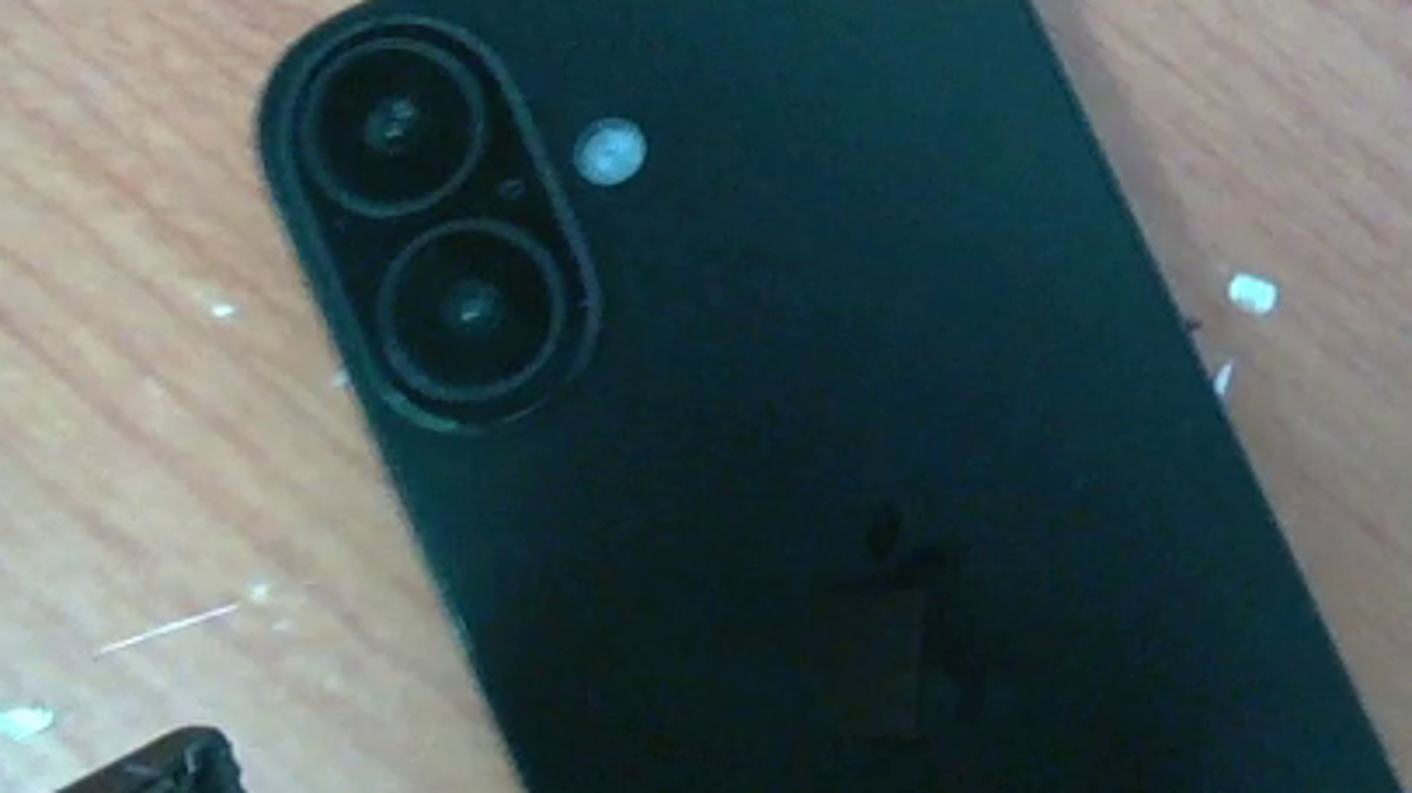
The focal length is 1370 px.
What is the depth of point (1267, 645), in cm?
12.2
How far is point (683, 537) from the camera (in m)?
0.121
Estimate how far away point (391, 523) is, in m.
0.126
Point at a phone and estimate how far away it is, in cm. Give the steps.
Position in the image: (843, 554)
Edges: (513, 761), (1241, 447)
Size in pixels = sqrt((1241 - 513)^2 + (761 - 447)^2) = 793 px
True size: about 7.1 cm
Distance = focal length * true size / size in pixels = 1370 * 7.1 / 793 = 12.3 cm
